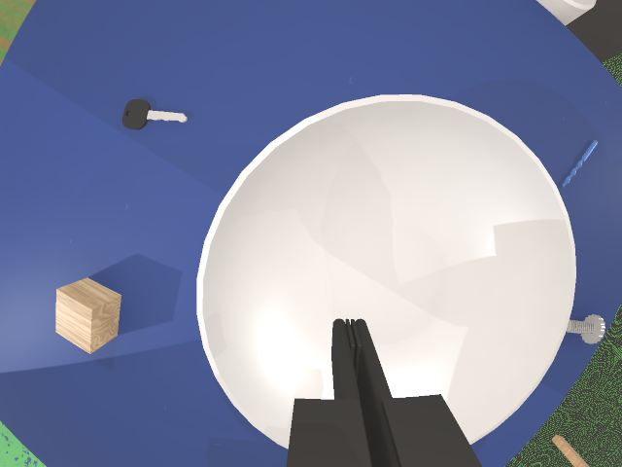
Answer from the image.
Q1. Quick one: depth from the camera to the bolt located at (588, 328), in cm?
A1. 17.0 cm

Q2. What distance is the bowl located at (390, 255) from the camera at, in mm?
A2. 182 mm

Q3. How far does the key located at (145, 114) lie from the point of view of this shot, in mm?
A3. 179 mm

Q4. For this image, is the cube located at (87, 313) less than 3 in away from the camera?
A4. no

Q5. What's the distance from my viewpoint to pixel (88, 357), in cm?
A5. 20.5 cm

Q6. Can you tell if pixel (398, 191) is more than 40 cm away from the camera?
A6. no

